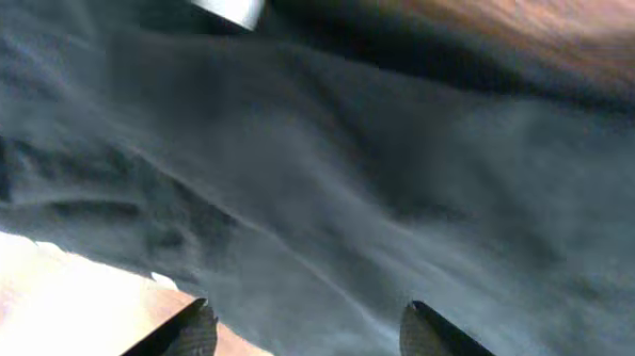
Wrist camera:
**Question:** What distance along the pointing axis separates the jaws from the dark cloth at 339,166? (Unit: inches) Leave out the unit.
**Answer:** 2.6

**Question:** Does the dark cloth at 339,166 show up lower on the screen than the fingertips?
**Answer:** no

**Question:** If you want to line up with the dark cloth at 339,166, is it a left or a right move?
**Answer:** right

